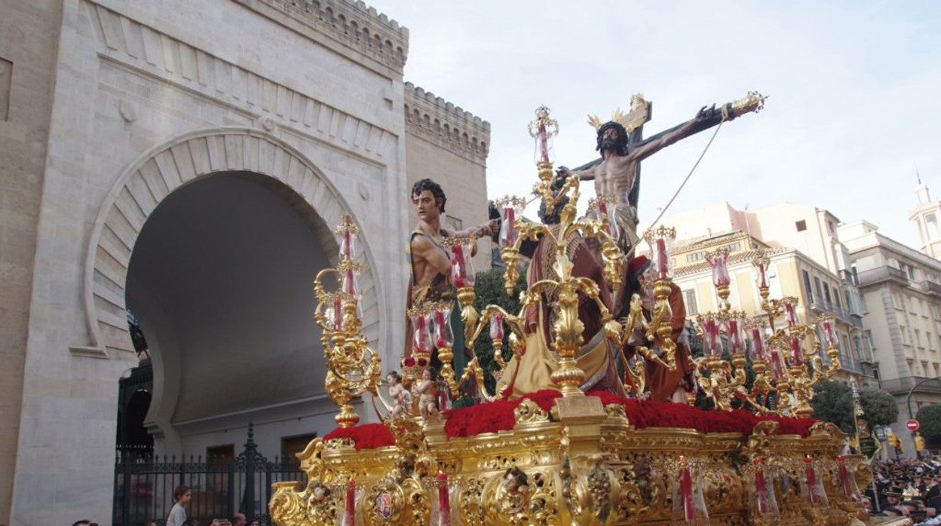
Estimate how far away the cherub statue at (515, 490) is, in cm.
426.2
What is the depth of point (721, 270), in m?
7.227
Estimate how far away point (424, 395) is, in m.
5.012
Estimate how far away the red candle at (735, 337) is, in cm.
798.4
